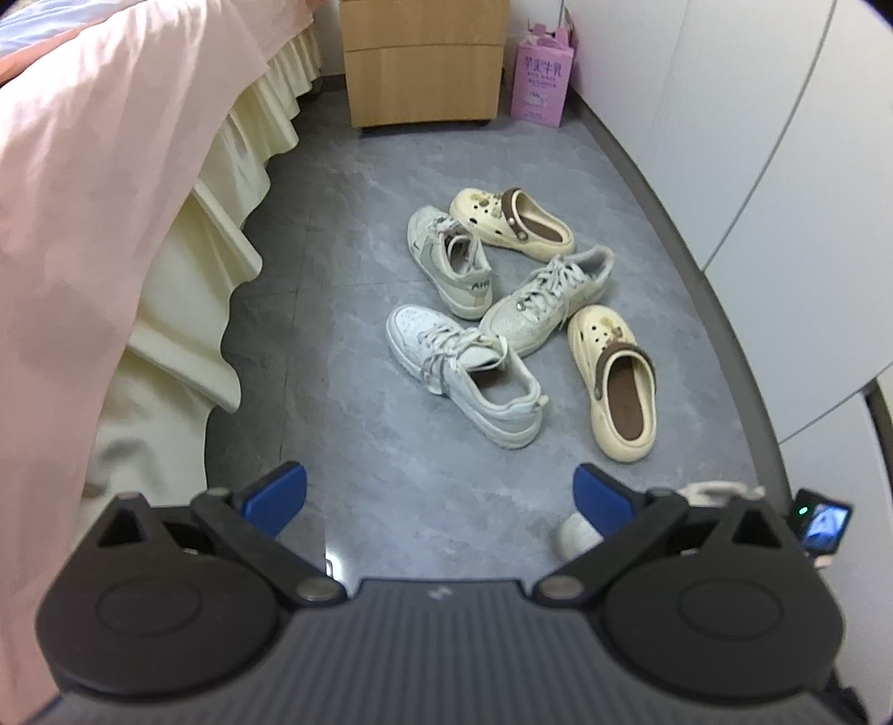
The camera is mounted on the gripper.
Query: Is the white sneaker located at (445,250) more than 7.1 cm wide from edge to edge?
Result: Yes
Query: From the pink box located at (544,64) to the white sneaker located at (445,250): what is the 3D move in camera-relative left/right, up/down and forward/back?
Result: Left 28.3 cm, down 66.9 cm and back 24.8 cm
